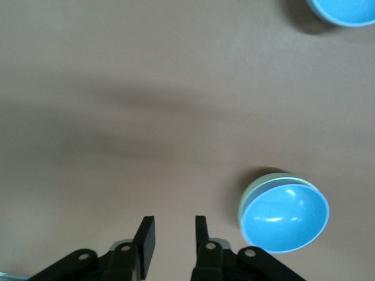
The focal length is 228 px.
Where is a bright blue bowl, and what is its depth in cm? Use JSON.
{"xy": [284, 217], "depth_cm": 38.8}
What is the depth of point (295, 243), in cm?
36.7
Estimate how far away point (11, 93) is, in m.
0.359
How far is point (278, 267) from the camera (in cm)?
9.7
